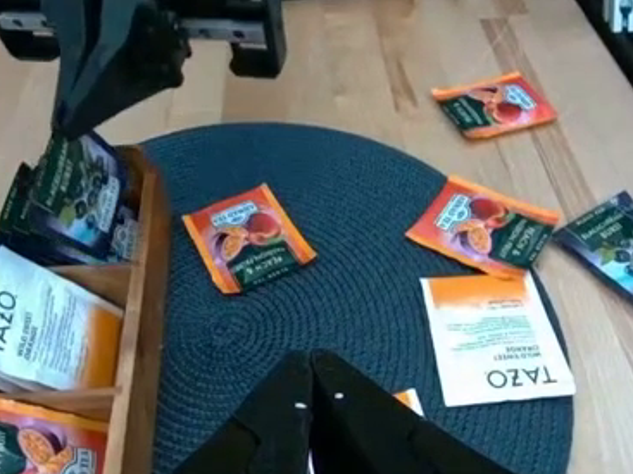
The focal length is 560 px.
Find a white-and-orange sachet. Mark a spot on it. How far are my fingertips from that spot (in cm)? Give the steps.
Where the fingertips would meet: pixel (310, 378), depth ≈ 11.0 cm
White-and-orange sachet: pixel (494, 335), depth ≈ 31.4 cm
Forward = object depth - fingertip depth = 31.4 - 11.0 = 20.4 cm
Right of the fingertips ≈ 12.3 cm
Down from the fingertips ≈ 1.1 cm
Distance = sqrt(forward^2 + right^2 + down^2) = sqrt(20.4^2 + 12.3^2 + 1.1^2) = 23.8 cm
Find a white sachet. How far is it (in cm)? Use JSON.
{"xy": [26, 318], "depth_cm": 28.3}
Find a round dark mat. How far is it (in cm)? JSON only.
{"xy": [344, 318], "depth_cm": 33.5}
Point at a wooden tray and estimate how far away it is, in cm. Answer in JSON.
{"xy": [142, 335], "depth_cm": 29.9}
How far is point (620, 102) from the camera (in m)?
0.425
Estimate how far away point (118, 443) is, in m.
0.252
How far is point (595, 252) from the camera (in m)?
0.343
